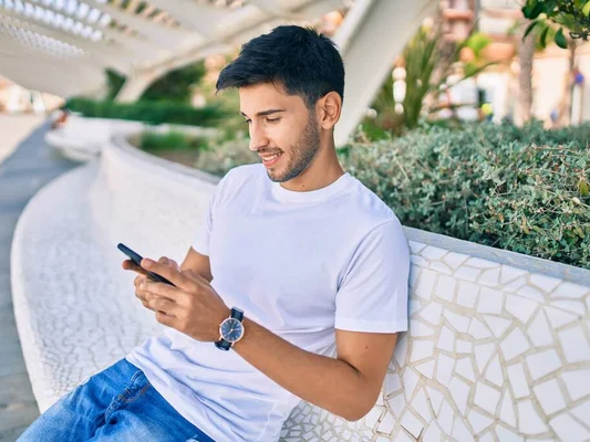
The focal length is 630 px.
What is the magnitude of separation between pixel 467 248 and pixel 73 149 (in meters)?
18.5

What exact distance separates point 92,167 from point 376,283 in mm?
11655

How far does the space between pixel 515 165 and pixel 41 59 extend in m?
42.5

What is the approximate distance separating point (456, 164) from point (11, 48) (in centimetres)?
3892

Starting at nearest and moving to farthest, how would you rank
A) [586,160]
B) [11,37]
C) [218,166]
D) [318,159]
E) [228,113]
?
[318,159], [586,160], [218,166], [228,113], [11,37]

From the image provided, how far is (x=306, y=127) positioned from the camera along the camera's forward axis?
1803mm

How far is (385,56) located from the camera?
6.50 m

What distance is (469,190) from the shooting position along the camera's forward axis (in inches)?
110

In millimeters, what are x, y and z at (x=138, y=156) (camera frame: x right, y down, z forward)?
(-1726, -716, 6913)

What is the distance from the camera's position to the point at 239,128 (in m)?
8.79

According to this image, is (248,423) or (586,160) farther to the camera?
(586,160)

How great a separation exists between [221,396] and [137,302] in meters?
2.36

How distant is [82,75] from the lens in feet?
134

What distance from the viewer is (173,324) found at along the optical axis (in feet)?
4.82

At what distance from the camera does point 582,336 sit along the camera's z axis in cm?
146

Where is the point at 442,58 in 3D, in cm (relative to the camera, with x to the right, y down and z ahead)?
(179, -198, 765)

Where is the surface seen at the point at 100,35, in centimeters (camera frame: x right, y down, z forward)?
(-777, -739, 2490)

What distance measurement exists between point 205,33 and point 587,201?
552 inches

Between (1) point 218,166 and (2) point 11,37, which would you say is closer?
(1) point 218,166

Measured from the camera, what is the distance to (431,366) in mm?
1825

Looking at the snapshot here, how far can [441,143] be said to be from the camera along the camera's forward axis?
3298 millimetres

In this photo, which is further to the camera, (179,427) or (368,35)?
(368,35)

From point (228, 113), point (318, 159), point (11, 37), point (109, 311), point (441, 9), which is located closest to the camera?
point (318, 159)
